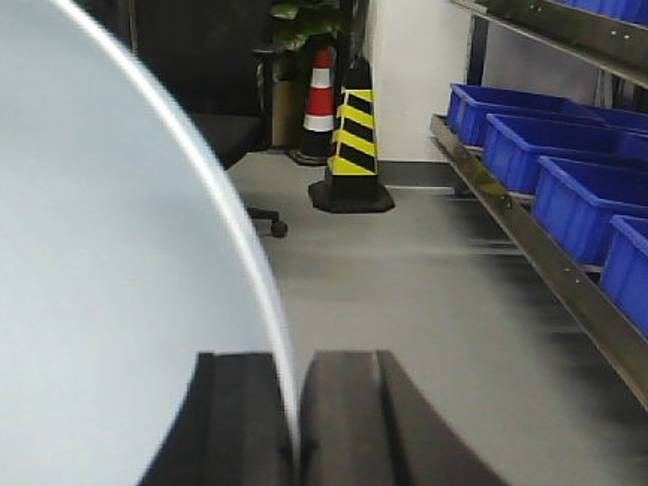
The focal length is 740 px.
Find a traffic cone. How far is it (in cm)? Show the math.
Location: (313, 150)
Opposite edges: (306, 165), (330, 73)
Span in pixels = sqrt((330 - 306)^2 + (165 - 73)^2) = 95 px
True span ≈ 43.0 cm
Depth = focal length * true span / span in pixels = 740 * 43.0 / 95 = 334.9 cm
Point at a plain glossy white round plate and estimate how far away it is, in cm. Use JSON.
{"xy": [35, 247], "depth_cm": 16.8}
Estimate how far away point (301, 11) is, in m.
3.191
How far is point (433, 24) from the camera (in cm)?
291.0
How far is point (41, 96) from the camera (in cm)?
14.6
